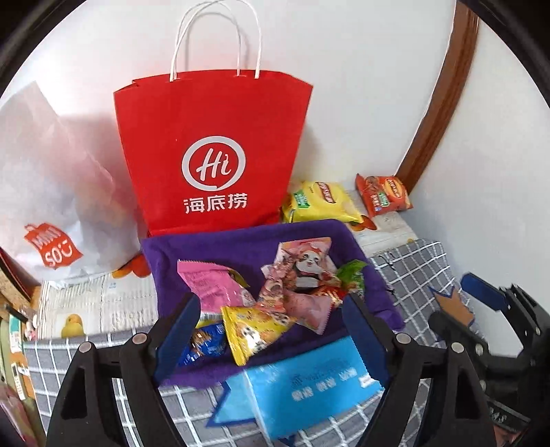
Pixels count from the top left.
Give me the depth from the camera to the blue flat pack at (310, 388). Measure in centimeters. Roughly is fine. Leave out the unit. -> 18
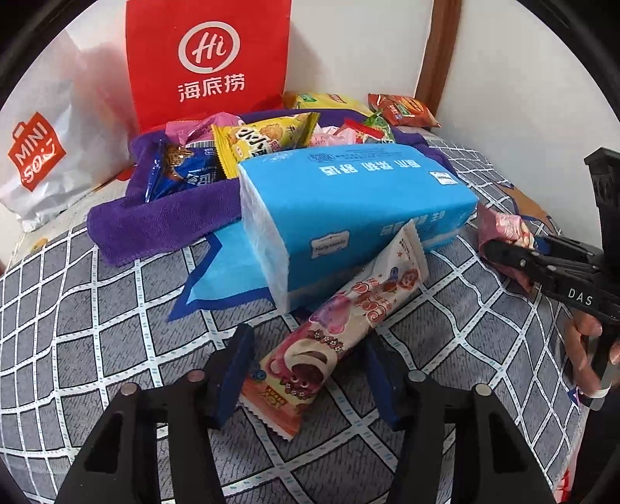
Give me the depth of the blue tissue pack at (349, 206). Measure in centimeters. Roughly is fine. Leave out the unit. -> 11
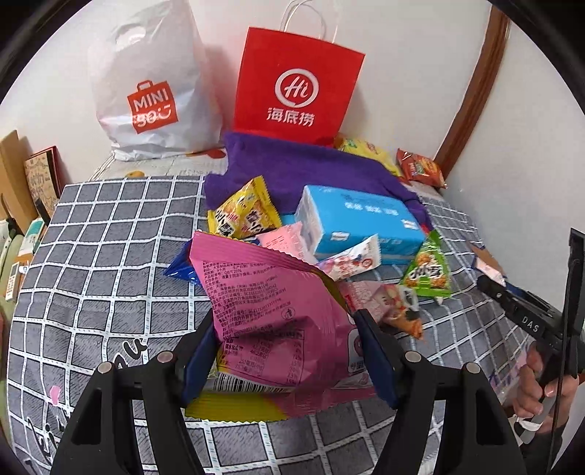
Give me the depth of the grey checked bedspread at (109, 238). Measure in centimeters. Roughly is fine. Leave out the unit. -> 21
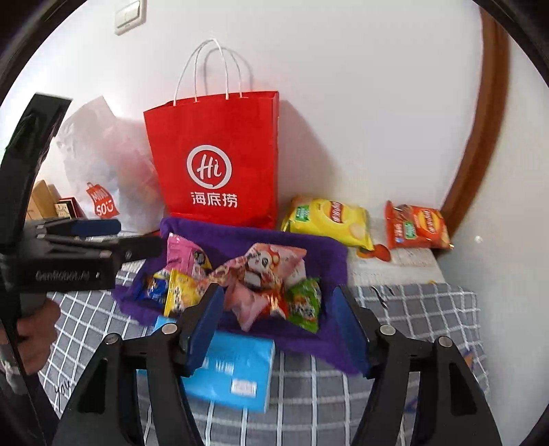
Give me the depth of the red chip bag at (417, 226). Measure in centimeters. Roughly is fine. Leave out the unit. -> 42
